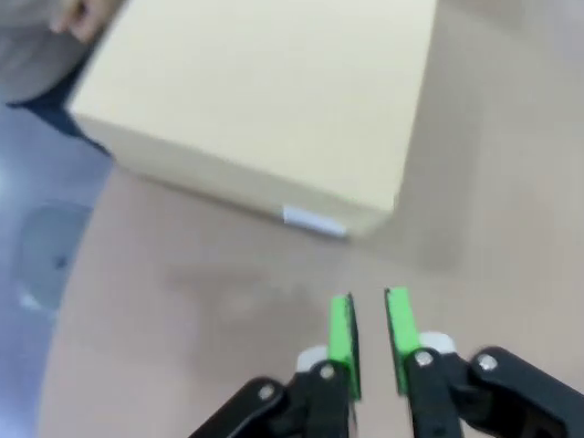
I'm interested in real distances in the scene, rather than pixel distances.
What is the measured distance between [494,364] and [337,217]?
0.639 ft

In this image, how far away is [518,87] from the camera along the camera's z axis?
16.10 inches

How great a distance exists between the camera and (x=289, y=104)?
0.793ft

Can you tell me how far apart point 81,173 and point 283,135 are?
123.8 centimetres

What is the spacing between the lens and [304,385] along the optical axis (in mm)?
102

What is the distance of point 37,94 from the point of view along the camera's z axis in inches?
19.07

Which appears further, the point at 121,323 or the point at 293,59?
the point at 121,323

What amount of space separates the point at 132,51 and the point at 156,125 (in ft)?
0.19

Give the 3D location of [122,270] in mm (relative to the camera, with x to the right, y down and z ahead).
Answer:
(-152, 46, 336)

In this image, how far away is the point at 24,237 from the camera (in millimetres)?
801

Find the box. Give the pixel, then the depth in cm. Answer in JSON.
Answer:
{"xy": [268, 77], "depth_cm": 24.3}

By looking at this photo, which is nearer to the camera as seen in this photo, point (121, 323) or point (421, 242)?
point (121, 323)

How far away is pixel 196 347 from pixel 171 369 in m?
0.03

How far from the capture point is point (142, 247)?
1.119 ft

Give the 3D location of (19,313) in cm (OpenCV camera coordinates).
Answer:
(-94.4, 32.5, 113.9)

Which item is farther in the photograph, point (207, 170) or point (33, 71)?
point (33, 71)

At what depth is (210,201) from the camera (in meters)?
0.35

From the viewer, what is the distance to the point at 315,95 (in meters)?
0.24
